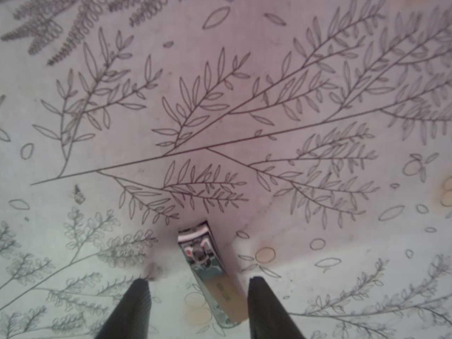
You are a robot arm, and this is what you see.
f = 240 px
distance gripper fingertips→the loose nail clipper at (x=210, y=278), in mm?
That's about 8 mm.
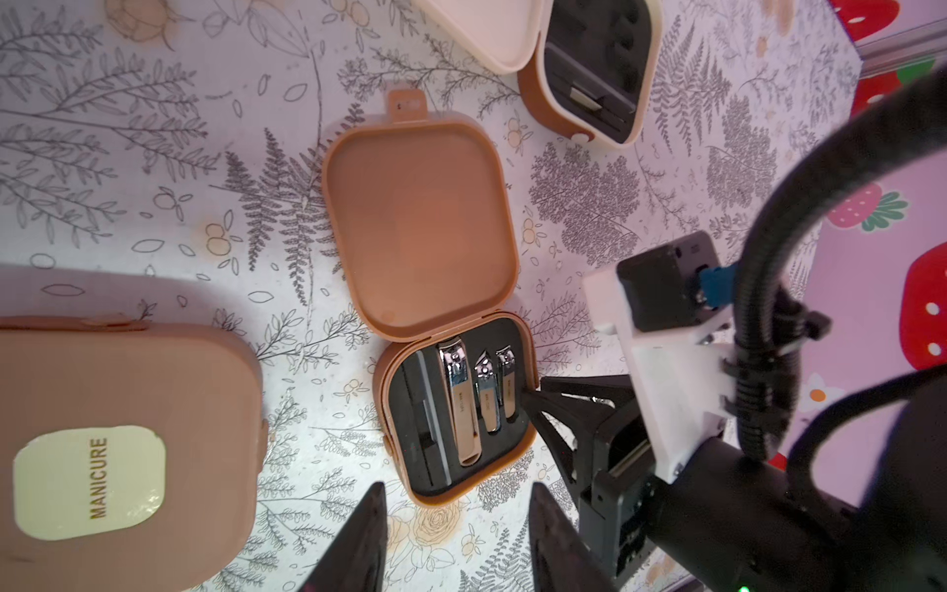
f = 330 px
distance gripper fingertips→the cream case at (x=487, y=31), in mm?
That's about 199 mm.
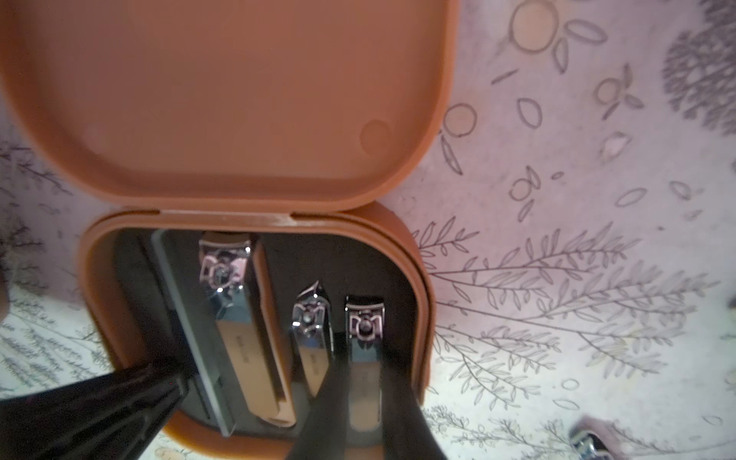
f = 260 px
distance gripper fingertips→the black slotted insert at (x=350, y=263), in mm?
That's about 43 mm.
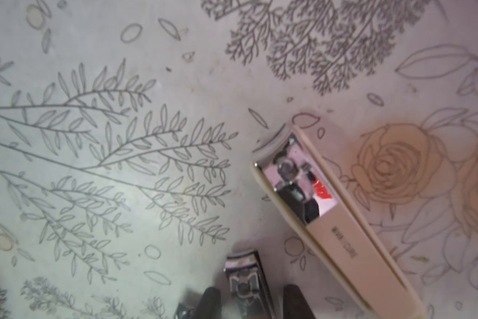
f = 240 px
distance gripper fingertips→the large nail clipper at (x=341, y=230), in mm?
That's about 48 mm.
